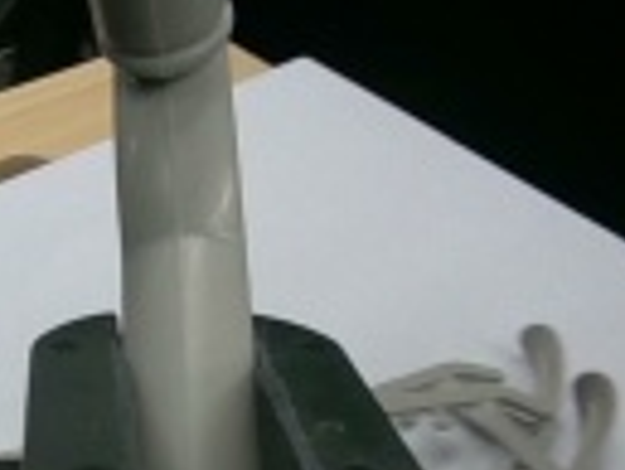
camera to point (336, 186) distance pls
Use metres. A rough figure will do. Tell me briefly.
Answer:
I'd estimate 0.6 m.
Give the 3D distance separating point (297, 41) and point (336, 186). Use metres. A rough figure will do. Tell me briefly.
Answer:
Just about 0.8 m.
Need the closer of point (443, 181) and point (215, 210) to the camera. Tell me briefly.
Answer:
Point (215, 210), it seems.
